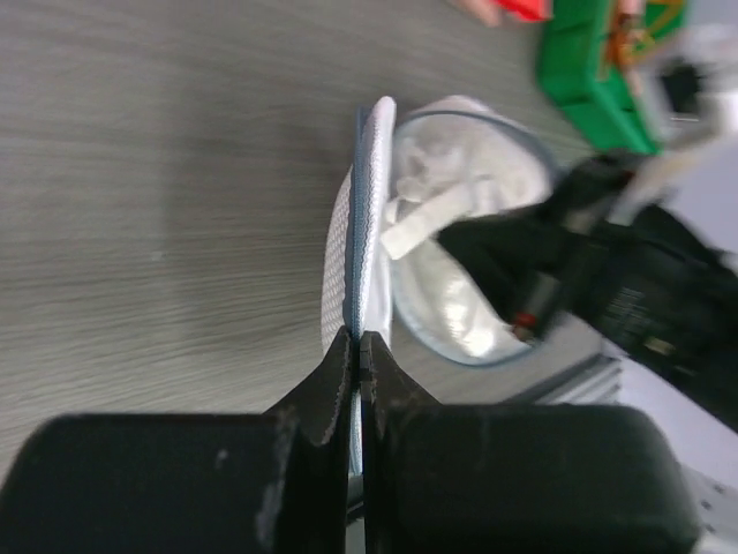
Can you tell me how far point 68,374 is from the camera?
206 mm

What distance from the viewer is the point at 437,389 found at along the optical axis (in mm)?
405

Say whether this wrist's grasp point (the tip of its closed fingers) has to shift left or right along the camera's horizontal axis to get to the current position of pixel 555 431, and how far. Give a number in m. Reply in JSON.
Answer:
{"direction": "right", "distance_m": 0.017}

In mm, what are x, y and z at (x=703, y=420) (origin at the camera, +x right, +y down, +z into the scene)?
(514, 217, 688)

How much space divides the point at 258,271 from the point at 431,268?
4.53 inches

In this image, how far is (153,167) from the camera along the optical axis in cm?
22.2

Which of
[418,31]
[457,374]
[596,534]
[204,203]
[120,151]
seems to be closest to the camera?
[596,534]

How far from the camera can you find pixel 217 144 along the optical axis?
0.795 feet

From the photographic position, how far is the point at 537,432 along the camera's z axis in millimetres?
33

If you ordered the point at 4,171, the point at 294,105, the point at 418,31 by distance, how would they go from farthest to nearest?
the point at 418,31 > the point at 294,105 > the point at 4,171

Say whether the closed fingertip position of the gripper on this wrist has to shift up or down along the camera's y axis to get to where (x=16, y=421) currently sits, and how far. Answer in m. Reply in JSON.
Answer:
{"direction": "down", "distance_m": 0.043}

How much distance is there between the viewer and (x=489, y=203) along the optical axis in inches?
11.60

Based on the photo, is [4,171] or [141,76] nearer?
[4,171]

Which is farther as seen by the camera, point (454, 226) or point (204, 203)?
point (454, 226)

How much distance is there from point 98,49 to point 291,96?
10.2cm

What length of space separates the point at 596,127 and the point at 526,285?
37.6 centimetres

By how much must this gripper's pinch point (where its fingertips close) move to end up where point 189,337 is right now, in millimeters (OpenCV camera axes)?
(-94, 13, 94)

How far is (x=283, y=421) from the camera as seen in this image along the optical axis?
33 millimetres

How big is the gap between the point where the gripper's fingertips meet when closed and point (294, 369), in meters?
0.16

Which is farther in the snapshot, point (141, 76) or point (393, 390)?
point (141, 76)

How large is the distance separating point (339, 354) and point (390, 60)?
0.27 metres

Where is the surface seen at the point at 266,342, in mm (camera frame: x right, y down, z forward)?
(-63, 38, 277)

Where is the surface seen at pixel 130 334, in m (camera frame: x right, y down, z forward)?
(-0.118, 0.027, 0.223)

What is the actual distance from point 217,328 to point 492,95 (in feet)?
1.06

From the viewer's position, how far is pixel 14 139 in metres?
0.18

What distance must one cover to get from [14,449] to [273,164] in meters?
0.19

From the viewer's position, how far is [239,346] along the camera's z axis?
26.4 cm
